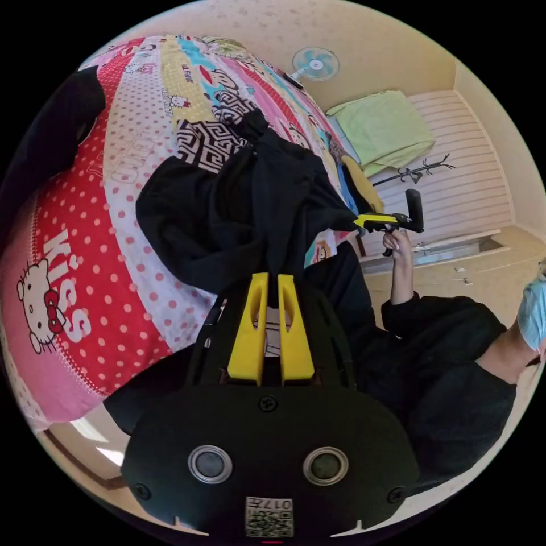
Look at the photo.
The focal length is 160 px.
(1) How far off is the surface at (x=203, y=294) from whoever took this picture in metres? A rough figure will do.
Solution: Around 0.19 m.
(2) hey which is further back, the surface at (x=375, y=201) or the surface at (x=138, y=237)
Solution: The surface at (x=375, y=201).
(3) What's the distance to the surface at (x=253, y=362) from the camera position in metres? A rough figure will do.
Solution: Around 0.06 m.
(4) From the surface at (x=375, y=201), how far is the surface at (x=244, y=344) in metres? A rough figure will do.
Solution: Around 0.87 m.
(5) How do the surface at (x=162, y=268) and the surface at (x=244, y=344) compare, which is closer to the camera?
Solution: The surface at (x=244, y=344).
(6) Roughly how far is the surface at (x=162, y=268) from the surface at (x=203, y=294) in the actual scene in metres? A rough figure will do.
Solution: Around 0.06 m.
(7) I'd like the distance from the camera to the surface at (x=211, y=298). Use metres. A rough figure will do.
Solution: Around 0.20 m.
